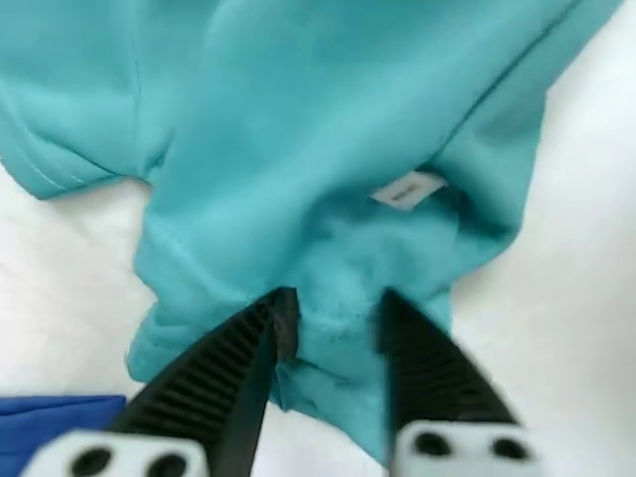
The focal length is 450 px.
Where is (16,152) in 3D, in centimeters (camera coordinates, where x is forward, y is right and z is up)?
(14.9, -10.0, 2.8)

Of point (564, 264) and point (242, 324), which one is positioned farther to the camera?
point (564, 264)

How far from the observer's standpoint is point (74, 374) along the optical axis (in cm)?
18.4

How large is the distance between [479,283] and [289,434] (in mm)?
94

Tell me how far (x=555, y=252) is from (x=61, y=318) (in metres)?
0.185

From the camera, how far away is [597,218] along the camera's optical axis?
14.5cm

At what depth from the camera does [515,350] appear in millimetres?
159

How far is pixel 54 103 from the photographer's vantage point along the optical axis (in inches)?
5.82

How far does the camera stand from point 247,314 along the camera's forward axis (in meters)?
0.118

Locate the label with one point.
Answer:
(407, 189)

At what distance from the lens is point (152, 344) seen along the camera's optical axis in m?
0.151

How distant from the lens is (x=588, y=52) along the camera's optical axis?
13.4 centimetres

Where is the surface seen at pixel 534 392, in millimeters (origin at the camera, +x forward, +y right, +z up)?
(161, 77, -55)

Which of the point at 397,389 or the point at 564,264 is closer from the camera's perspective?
the point at 397,389

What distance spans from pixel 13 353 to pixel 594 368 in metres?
0.224

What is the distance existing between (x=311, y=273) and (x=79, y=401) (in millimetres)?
120

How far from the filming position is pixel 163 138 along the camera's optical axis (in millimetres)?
144

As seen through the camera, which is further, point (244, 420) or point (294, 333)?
point (294, 333)
